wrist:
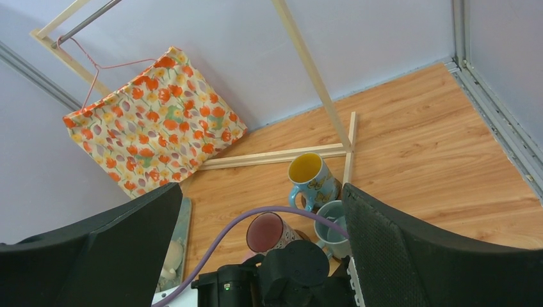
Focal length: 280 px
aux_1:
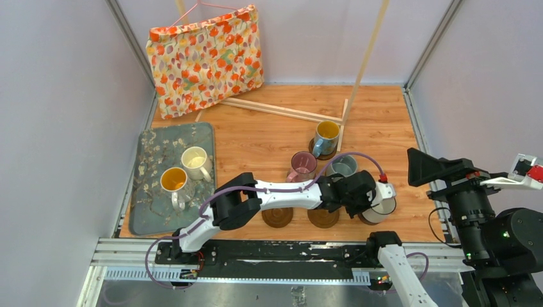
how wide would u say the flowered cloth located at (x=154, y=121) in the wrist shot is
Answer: 16.1in
